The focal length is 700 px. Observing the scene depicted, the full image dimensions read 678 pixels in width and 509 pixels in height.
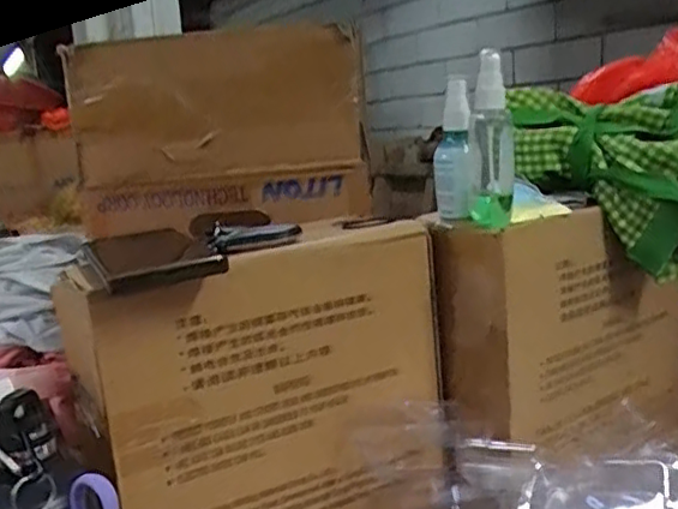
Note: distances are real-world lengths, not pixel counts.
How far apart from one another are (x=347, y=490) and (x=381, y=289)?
169mm

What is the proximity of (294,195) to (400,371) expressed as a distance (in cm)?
26.3

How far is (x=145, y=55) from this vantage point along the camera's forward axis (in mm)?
737

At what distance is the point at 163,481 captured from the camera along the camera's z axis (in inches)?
19.96

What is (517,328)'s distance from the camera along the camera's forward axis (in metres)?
0.573

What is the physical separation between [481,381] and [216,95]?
459 mm

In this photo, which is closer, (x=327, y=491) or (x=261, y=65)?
(x=327, y=491)

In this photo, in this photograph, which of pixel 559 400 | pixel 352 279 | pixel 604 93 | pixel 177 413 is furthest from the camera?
pixel 604 93

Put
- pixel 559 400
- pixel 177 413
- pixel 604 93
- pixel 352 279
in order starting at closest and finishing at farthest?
pixel 177 413 < pixel 352 279 < pixel 559 400 < pixel 604 93

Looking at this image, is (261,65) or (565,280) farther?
(261,65)

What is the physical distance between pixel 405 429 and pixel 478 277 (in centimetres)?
14.3

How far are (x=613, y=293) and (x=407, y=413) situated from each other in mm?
224

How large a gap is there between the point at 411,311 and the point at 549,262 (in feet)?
0.400

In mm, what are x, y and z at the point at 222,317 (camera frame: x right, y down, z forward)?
(-85, 46, 514)

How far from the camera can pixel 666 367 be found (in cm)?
71.5

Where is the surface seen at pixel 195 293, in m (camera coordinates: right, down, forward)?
(-0.101, 0.027, 0.496)

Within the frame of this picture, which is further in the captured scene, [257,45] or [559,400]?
[257,45]

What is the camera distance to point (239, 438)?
535mm

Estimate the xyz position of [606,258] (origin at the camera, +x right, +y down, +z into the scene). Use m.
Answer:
(0.242, 0.004, 0.637)

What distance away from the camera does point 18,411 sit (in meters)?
0.422

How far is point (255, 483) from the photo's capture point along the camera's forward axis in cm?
54.4

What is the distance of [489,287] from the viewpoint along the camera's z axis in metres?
0.573

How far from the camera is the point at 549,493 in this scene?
473mm
